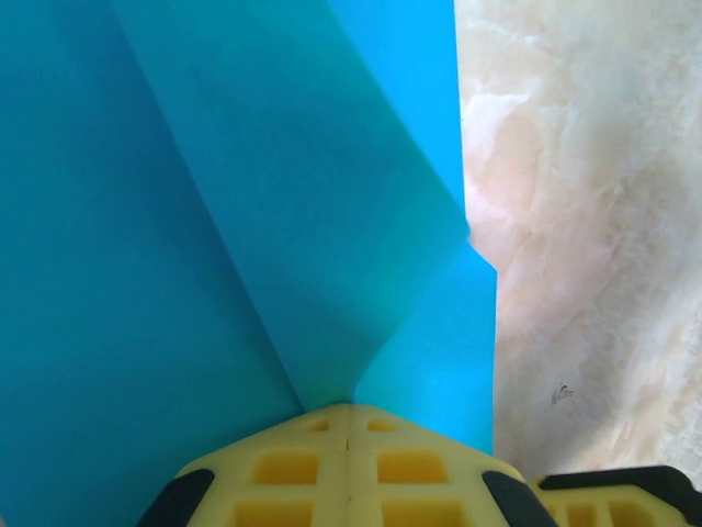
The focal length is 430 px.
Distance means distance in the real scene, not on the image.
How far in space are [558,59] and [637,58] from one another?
0.039 m

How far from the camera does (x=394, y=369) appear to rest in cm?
9.9

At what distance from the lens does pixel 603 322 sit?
0.505 feet

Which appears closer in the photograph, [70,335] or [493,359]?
[70,335]

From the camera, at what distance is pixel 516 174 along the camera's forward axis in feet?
0.346

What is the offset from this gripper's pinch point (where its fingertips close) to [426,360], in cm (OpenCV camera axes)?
(1.9, -1.2, 1.1)

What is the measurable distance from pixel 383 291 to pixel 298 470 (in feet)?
0.126

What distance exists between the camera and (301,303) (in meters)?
0.081

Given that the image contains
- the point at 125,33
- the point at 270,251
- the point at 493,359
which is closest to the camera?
the point at 125,33

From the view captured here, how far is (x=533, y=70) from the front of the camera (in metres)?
0.100

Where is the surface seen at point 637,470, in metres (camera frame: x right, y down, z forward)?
(0.074, 0.051, 0.108)

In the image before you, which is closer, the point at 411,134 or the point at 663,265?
the point at 411,134

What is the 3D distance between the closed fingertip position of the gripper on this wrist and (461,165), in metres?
0.062

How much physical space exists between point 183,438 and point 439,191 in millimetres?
69

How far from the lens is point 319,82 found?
72 millimetres

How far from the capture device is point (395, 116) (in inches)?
3.22

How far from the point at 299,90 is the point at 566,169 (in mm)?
82

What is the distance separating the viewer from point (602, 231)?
13.7cm

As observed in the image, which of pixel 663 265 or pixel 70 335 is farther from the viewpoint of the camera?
pixel 663 265

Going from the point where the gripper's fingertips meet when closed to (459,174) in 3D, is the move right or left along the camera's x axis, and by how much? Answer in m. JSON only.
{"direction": "right", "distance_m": 0.024}

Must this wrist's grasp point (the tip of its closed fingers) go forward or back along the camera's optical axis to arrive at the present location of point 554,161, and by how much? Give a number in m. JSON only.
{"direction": "forward", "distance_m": 0.019}

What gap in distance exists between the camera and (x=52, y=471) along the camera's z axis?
0.208 feet

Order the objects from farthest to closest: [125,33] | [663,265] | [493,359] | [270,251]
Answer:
[663,265] > [493,359] > [270,251] > [125,33]

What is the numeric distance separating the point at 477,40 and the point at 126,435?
98mm

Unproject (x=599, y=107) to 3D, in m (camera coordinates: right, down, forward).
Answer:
(0.071, -0.044, 0.118)

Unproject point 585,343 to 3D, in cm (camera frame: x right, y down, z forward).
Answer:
(8.5, 2.7, 15.0)
